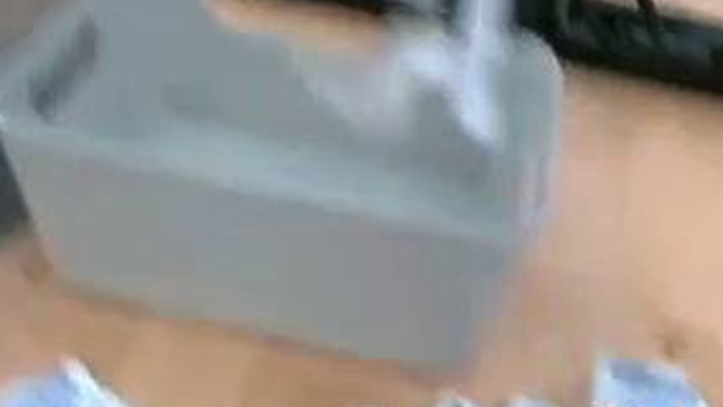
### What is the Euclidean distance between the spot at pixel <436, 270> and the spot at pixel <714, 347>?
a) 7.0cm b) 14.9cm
b

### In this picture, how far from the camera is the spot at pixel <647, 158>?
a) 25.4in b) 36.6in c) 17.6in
c

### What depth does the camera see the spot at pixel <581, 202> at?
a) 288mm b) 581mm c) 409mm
c

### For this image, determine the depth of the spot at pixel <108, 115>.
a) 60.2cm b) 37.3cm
b

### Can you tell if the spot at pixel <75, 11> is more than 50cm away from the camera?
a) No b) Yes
a

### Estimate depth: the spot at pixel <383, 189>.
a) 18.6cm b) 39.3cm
b

